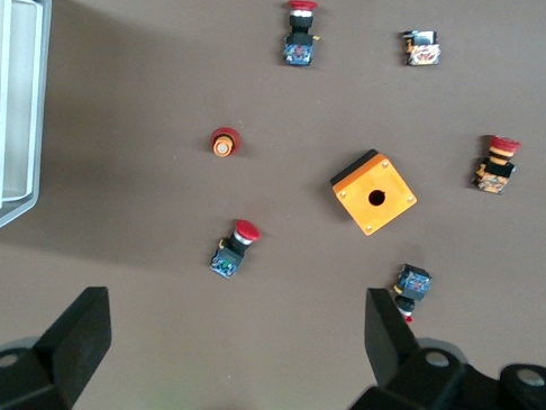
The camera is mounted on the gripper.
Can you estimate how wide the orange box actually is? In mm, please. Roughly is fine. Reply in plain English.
Side to side, the width of the orange box is about 79 mm.

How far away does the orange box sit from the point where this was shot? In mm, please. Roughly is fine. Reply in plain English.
The orange box sits 551 mm from the camera.

